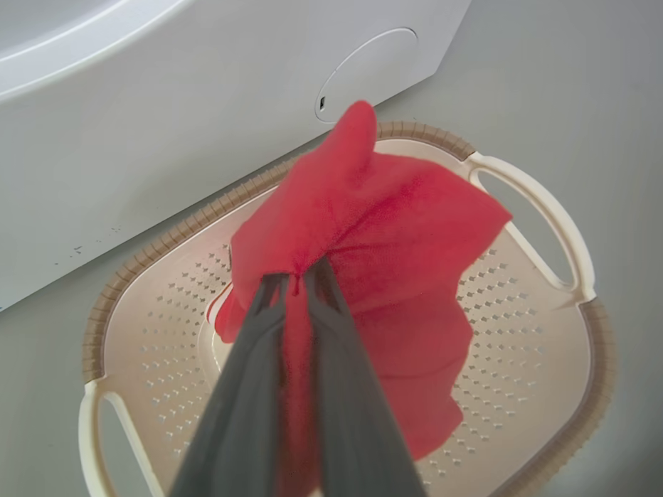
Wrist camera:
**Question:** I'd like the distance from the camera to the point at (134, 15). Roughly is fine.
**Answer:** Around 17 centimetres.

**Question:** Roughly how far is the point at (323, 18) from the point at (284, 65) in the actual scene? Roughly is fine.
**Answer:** Somewhere around 4 centimetres.

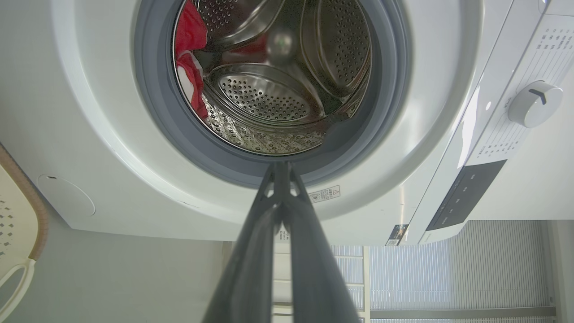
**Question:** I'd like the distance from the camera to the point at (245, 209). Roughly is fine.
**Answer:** Around 36 centimetres.

